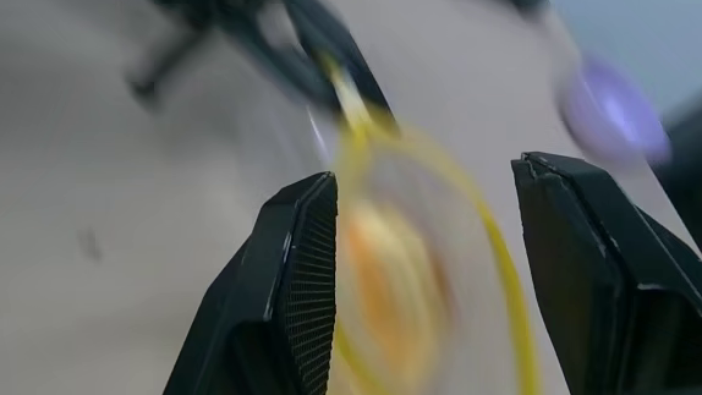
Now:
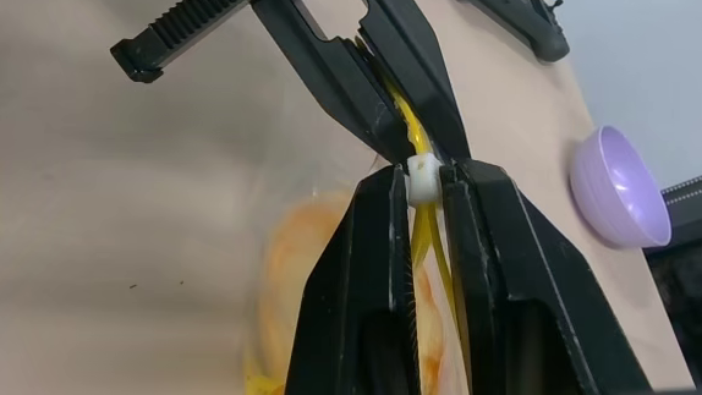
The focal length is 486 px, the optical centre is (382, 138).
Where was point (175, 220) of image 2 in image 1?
[208, 178]
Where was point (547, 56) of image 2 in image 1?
[525, 4]
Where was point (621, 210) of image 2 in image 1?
[614, 134]
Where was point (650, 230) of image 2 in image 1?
[647, 147]
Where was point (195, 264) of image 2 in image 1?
[228, 208]
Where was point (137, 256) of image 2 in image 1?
[183, 205]
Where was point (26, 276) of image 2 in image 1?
[107, 224]
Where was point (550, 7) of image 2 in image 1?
out of view
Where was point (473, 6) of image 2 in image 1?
out of view
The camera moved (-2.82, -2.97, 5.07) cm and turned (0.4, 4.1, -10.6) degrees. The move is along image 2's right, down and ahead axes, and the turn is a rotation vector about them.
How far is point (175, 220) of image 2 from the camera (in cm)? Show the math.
In image 1: (208, 178)
Lens distortion: small
Corrected for the turn = (208, 178) rotated by (-0.4, -4.1, 10.6) degrees = (163, 146)
Parallax in y = 146 - 220 = -74 px
Pixels from centre = 146 - 138 = 8 px
Depth = (focal length * move down - pixels from centre * move ahead) / parallax = (486 * (-2.97) - 8 * 5.07) / (-74) = (-1443.42 - 40.56) / (-74) = -1483.98 / (-74) = 20.1 cm
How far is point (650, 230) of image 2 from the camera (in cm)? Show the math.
In image 1: (647, 147)
Lens distortion: small
Corrected for the turn = (647, 147) rotated by (-0.4, -4.1, 10.6) degrees = (598, 194)
Parallax in x = 598 - 650 = -52 px
Pixels from centre = 598 - 382 = 216 px
Depth = (focal length * move right - pixels from centre * move ahead) / parallax = (486 * (-2.82) - 216 * 5.07) / (-52) = (-1370.52 - 1095.12) / (-52) = -2465.64 / (-52) = 47.4 cm
